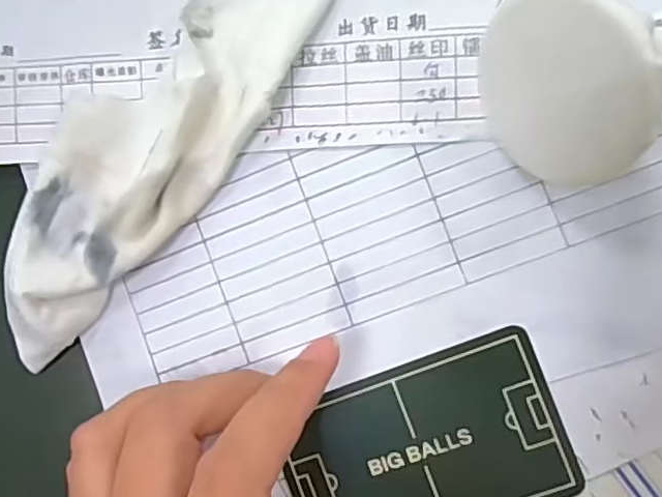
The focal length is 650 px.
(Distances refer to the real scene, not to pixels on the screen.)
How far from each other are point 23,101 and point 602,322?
19.6 cm

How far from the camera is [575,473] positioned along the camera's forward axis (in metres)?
0.197

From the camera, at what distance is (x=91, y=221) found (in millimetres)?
206

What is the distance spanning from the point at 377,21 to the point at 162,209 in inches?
3.46

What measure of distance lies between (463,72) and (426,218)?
4.5cm

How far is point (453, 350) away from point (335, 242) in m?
0.049

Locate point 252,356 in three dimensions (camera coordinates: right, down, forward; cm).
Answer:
(-2.5, 3.5, 20.6)

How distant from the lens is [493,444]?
7.85 inches

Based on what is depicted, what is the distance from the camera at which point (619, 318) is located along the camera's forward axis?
199 mm

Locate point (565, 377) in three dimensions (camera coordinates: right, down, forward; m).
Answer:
(0.069, 0.039, 0.200)

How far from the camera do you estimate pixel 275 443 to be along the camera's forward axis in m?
0.154

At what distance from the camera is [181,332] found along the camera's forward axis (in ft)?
0.685

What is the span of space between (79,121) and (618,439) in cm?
19.1

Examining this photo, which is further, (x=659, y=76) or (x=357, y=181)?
(x=357, y=181)

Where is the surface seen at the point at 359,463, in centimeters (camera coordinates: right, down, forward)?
(0.9, 6.8, 20.2)

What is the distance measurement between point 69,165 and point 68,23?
50 millimetres

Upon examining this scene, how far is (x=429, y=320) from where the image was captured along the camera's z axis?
0.205 m

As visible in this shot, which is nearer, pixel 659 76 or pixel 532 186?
pixel 659 76

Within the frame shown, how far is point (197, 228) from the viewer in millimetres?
209

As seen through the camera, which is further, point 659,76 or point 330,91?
point 330,91

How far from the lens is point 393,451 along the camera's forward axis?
7.90 inches
